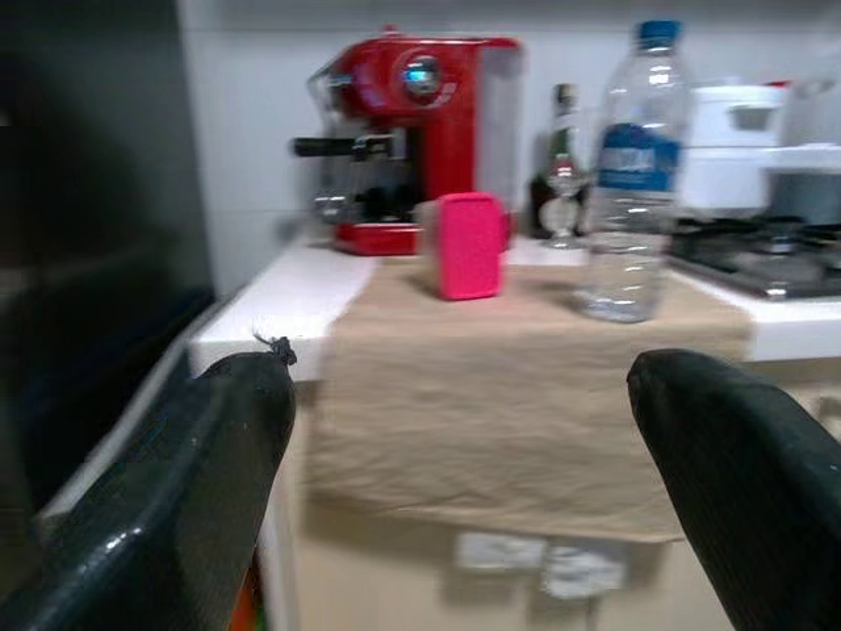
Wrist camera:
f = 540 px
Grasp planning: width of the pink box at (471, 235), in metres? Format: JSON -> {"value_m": 0.064}
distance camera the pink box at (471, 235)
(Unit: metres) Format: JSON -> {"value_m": 0.464}
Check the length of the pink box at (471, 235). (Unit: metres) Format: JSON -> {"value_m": 0.090}
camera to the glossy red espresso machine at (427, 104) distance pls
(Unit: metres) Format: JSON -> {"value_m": 0.668}
